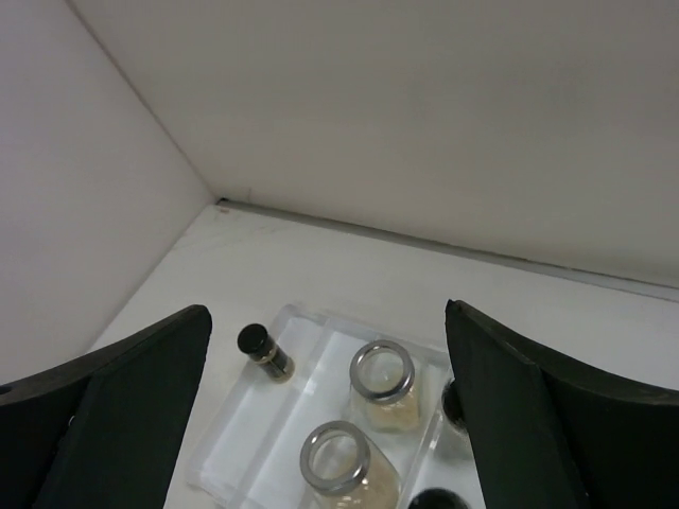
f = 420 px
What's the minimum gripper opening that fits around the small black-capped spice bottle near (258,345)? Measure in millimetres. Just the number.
34
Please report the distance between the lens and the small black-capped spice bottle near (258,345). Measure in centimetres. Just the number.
51
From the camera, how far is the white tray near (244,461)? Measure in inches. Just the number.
21
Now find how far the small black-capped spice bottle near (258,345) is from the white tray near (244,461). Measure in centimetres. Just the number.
16
